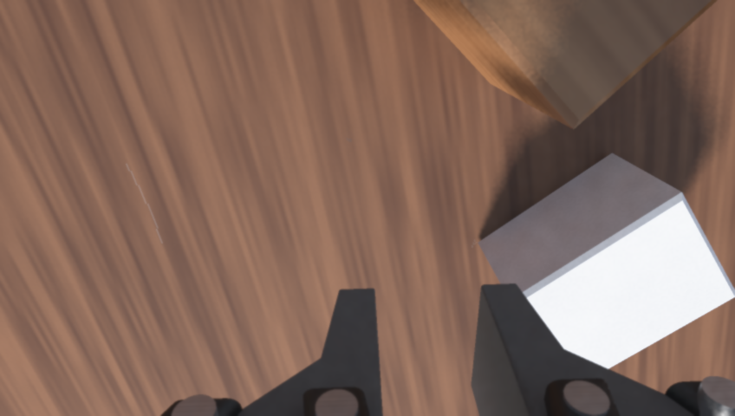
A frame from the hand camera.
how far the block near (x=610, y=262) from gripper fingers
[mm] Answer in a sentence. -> The separation between the fingertips and the block near (x=610, y=262) measures 59 mm.
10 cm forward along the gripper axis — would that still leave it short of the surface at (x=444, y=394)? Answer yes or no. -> No.
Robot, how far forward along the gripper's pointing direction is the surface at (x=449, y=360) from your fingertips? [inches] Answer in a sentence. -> For the fingertips to be even with the surface at (x=449, y=360), the arm must advance 2.4 in.
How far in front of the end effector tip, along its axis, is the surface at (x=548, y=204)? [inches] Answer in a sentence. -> Projected onto the approach axis, the distance from the fingertips to the surface at (x=548, y=204) comes to 2.4 in.
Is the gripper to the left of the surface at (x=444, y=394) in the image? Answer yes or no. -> Yes.
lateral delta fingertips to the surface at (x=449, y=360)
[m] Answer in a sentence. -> The left/right gap between the gripper fingers and the surface at (x=449, y=360) measures 0.020 m right.
